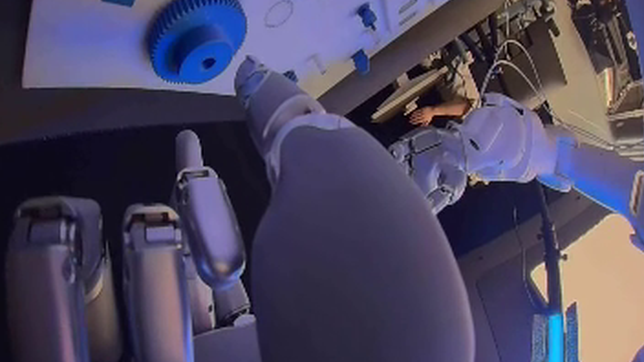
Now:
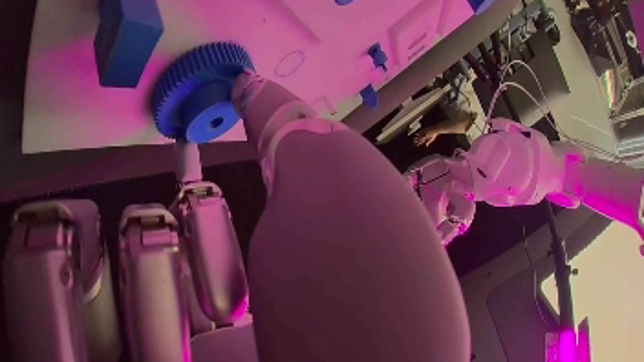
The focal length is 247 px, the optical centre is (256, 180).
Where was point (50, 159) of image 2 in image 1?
[48, 99]
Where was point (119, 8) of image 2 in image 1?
out of view
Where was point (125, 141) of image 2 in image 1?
[120, 82]
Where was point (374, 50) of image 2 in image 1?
[363, 9]
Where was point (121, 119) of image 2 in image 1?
[119, 56]
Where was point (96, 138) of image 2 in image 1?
[93, 76]
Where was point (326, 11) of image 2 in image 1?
out of view
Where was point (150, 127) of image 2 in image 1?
[147, 66]
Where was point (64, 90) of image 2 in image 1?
[67, 21]
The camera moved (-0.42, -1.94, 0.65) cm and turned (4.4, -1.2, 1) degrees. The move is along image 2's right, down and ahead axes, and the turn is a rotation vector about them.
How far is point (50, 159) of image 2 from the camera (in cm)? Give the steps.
In image 1: (48, 99)
Lens distortion: too large to triangulate
Depth ≈ 11.8 cm
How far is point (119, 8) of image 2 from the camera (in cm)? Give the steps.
In image 1: out of view, so can't triangulate
Depth ≈ 5.2 cm
